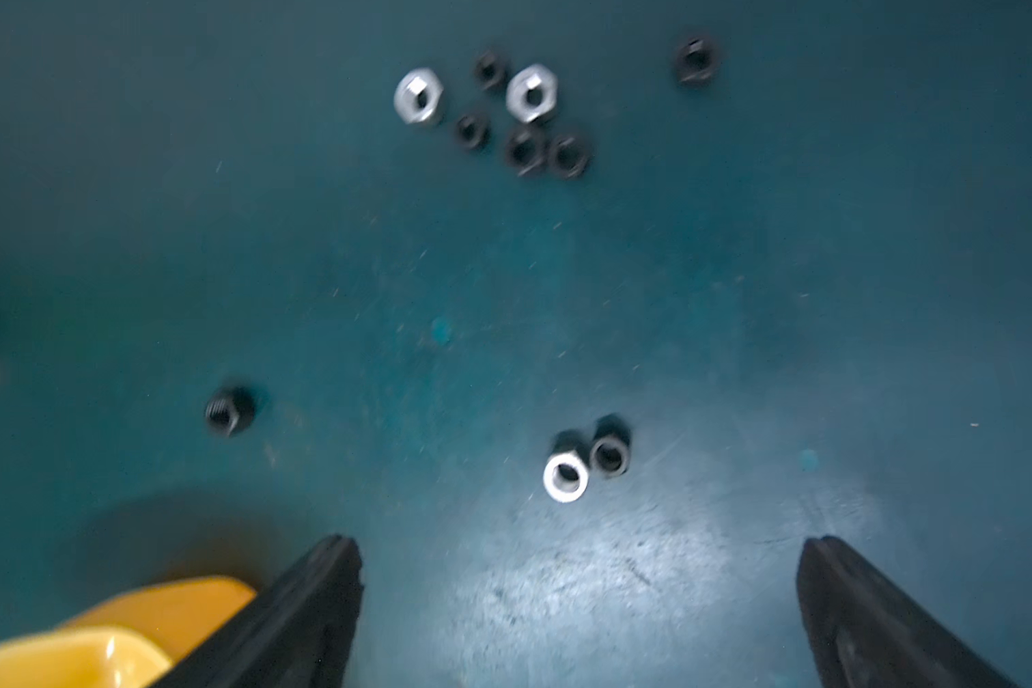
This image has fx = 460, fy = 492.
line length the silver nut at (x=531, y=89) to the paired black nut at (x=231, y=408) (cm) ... 26
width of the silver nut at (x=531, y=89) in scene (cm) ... 3
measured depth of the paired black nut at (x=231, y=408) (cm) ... 29
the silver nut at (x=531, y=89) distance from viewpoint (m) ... 0.25
